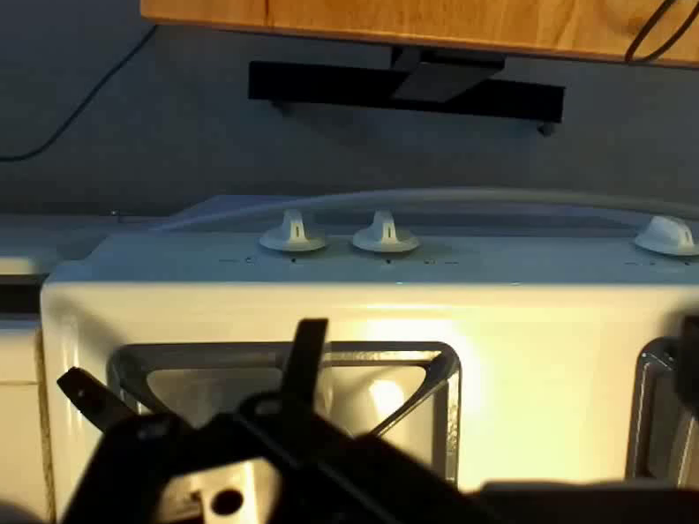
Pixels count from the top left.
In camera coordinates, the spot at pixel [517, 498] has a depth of 10 cm.
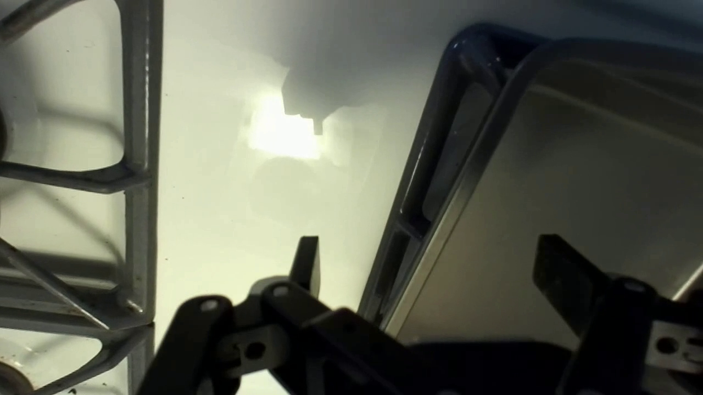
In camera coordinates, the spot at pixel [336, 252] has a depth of 27 cm.
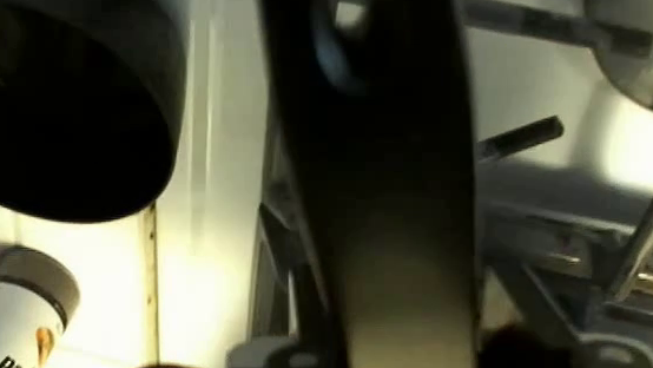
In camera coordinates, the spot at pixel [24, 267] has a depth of 38 cm.
